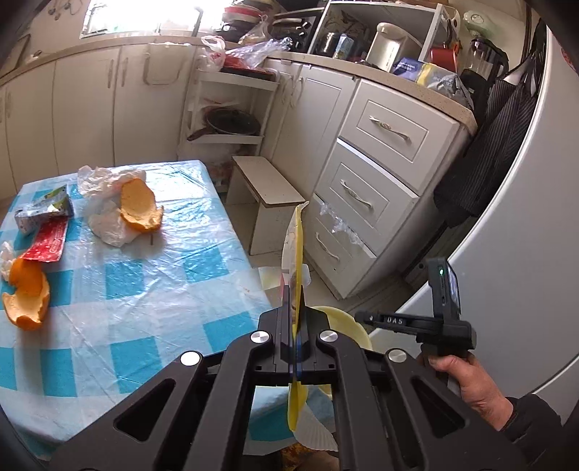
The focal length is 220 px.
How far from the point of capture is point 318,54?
827mm

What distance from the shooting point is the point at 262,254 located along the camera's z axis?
917 millimetres

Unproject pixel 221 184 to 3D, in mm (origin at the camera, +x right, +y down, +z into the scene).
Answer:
(-333, -251, 1056)

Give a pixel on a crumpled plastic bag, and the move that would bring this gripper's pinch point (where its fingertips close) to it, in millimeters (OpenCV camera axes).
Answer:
(101,203), offset (-322, -90, 152)

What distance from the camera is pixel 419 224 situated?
0.623 m

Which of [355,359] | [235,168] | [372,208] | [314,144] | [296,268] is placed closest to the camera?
[355,359]

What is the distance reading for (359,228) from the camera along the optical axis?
2.164 feet

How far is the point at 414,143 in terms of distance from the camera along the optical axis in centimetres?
46.1

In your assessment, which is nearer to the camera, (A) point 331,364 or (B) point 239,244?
(A) point 331,364

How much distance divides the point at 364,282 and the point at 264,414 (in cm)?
65.5

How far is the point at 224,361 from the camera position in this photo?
0.207 ft

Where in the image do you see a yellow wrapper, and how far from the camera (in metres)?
(299, 250), 0.111 metres

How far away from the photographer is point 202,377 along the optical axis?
6.0 cm

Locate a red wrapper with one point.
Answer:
[49,241]

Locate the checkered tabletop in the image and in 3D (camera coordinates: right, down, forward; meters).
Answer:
[152, 297], at (-0.157, 0.072, 0.217)

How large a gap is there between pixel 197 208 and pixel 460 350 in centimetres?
42.4

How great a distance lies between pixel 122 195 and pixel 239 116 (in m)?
0.859

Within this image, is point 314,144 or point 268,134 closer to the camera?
point 314,144

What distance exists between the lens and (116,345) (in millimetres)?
158

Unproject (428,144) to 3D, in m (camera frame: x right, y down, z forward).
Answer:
(0.339, -0.221, 0.429)

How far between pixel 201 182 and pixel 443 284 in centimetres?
44.1
